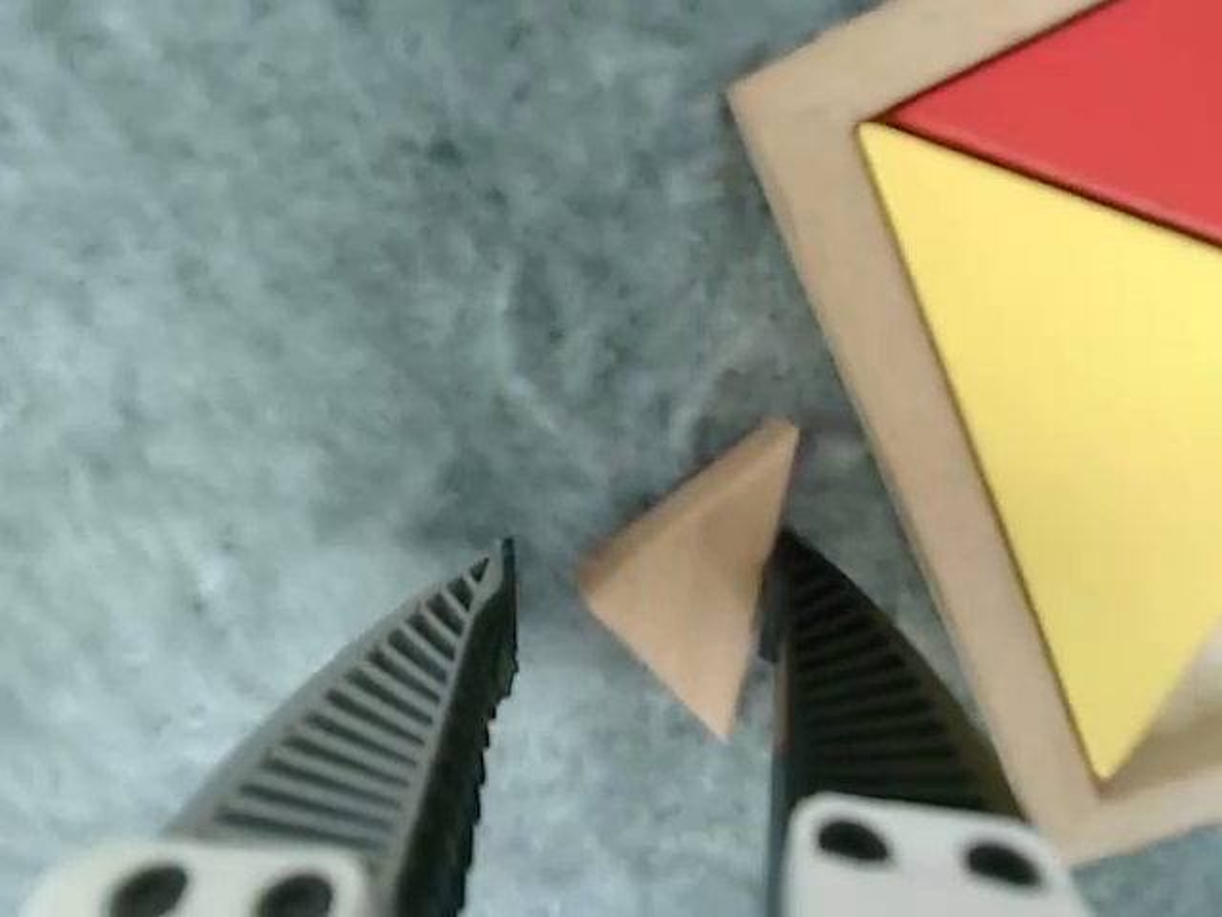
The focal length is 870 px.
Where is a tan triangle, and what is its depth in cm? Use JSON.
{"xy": [692, 575], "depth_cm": 10.5}
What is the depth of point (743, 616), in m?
0.11
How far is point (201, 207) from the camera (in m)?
0.10
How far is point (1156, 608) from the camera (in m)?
0.10
